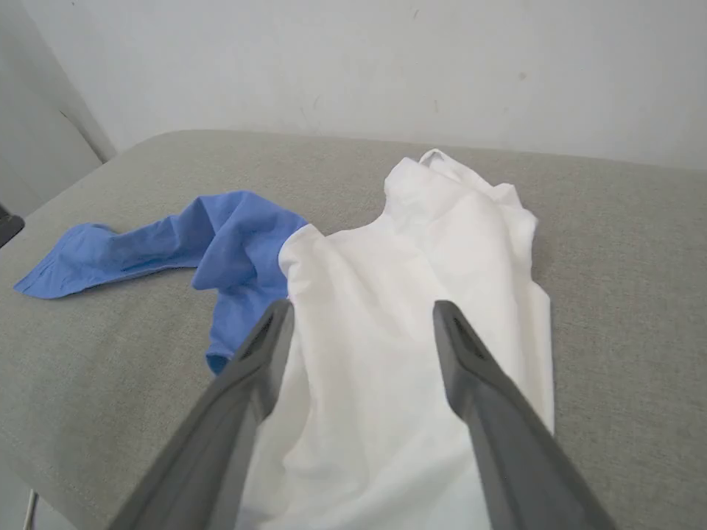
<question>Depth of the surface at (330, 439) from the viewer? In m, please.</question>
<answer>0.210m</answer>
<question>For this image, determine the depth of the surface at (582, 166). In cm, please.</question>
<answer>36.0cm</answer>
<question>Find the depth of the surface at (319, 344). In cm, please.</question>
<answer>24.2cm</answer>
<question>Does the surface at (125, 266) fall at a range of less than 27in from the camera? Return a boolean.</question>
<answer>true</answer>
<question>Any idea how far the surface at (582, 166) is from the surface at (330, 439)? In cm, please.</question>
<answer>35.3cm</answer>
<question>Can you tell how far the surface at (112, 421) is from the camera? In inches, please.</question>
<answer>10.2in</answer>
